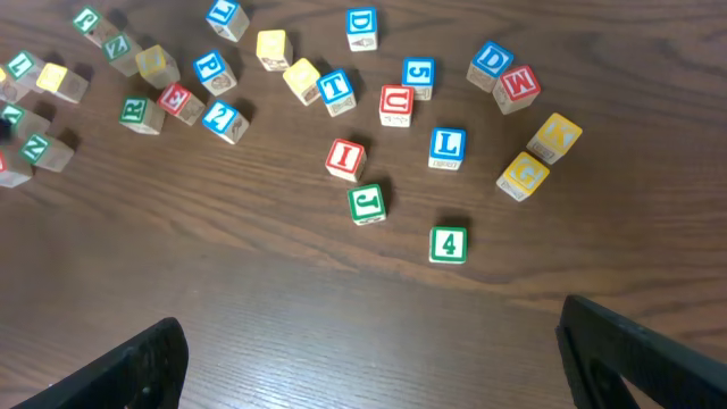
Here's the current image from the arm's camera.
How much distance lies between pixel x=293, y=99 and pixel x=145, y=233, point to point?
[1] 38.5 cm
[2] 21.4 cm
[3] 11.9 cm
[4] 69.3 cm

[2]

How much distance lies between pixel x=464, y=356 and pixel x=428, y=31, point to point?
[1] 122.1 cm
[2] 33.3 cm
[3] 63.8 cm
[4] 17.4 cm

[2]

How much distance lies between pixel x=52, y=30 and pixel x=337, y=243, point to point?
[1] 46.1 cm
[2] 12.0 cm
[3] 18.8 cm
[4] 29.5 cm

[1]

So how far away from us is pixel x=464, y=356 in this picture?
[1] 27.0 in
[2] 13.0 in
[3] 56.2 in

[2]

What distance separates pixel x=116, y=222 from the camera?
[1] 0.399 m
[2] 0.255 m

[1]

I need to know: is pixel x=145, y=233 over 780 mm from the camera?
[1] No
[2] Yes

[1]

